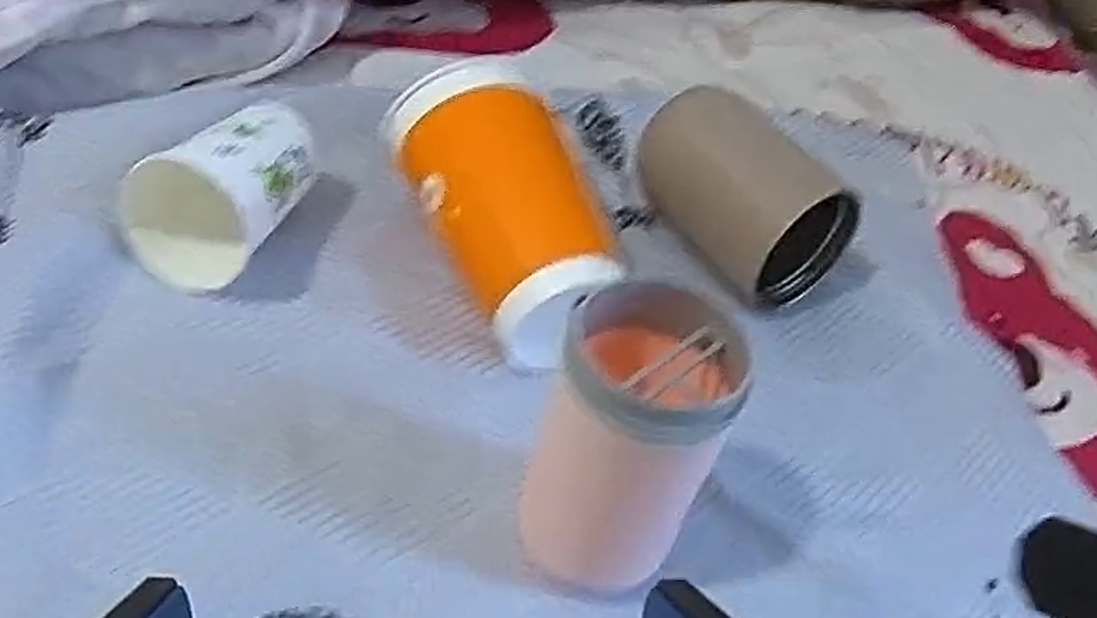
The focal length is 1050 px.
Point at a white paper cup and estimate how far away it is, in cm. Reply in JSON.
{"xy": [218, 193], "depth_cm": 43.8}
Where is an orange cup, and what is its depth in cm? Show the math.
Pixel: (476, 142)
Endpoints: (444, 247), (580, 169)
Span in pixels = √((580 − 444)² + (247 − 169)²) = 157 px
True span ≈ 7.1 cm
Depth = focal length × true span / span in pixels = 1050 × 7.1 / 157 = 47.5 cm
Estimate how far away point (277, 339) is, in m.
0.458
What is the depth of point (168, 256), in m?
0.473
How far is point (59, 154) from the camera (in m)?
0.526
